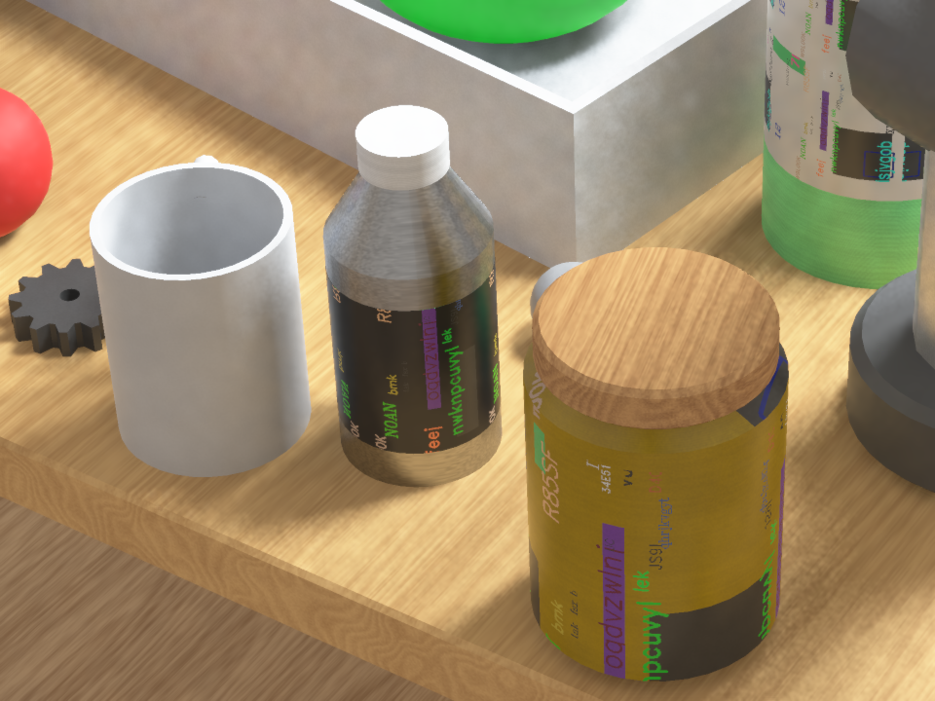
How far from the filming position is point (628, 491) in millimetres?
832

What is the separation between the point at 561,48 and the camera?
3.868ft

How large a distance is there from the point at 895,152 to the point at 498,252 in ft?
0.523

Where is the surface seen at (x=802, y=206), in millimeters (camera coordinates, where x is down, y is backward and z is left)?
(-53, -1037, -123)

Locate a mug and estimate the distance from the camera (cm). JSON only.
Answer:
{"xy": [205, 332], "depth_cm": 93.5}

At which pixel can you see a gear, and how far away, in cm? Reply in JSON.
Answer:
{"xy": [58, 310], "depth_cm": 103.4}

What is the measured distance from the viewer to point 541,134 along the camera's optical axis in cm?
102.7

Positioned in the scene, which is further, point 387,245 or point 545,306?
point 387,245

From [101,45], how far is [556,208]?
0.851 ft

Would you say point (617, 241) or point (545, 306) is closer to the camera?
point (545, 306)

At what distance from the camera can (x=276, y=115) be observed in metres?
1.141

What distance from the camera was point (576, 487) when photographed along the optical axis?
841 millimetres

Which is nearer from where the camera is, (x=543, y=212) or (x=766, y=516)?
(x=766, y=516)

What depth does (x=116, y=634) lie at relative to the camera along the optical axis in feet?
7.133

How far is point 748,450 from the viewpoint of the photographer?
2.731 ft

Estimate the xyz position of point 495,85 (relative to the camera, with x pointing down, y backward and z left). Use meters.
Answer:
(-0.097, -1.032, -0.010)

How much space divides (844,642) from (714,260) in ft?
0.438

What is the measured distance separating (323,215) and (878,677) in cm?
32.0

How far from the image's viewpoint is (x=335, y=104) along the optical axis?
3.636ft
